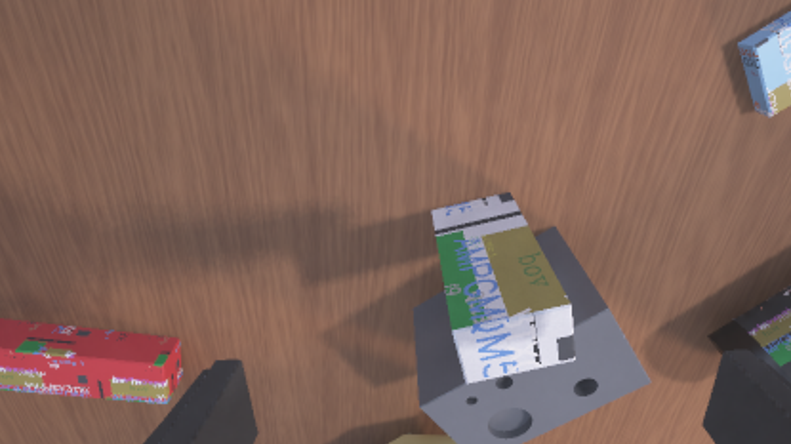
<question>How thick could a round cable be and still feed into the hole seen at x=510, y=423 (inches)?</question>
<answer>0.7</answer>
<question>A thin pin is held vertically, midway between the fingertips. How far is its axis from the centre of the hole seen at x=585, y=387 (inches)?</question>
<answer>3.3</answer>
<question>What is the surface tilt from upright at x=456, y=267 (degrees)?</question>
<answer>0</answer>
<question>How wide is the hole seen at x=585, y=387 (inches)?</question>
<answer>0.4</answer>
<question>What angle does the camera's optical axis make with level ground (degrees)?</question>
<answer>64</answer>
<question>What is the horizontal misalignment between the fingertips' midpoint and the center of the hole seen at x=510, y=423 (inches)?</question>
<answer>3.3</answer>
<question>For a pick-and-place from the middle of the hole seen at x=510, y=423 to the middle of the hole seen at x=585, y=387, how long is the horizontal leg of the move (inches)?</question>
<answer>1.4</answer>
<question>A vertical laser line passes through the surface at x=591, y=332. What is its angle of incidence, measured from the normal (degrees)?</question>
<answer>1</answer>
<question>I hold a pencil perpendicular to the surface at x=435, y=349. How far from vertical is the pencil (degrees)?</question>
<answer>90</answer>
